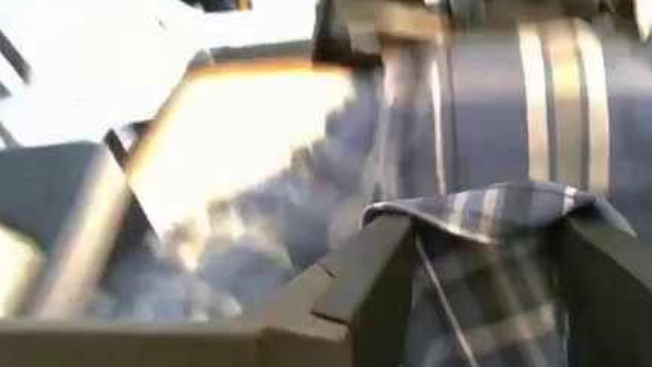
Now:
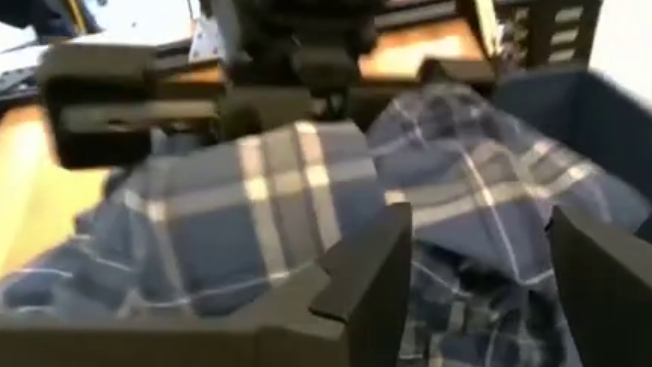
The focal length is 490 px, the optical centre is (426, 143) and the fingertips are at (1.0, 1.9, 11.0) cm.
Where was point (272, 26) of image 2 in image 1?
out of view
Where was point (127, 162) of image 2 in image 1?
[365, 66]
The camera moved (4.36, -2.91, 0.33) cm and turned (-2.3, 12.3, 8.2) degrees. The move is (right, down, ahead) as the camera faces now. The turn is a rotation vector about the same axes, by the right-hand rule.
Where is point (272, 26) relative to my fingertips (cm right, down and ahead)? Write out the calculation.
In image 1: out of view, so can't triangulate
Depth by eye ~ 19.1 cm
Right of the camera = (x - centre x) * depth / focal length = (272 - 426) * 19.1 / 490 = -6.0 cm
Down from the camera = (y - centre y) * depth / focal length = (26 - 143) * 19.1 / 490 = -4.6 cm
Offset = (right, down, depth) - fingertips = (-6.0, -4.6, 19.1) - (1.0, 1.9, 11.0) = (-7.0, -6.5, 8.1) cm
Between the fingers? no
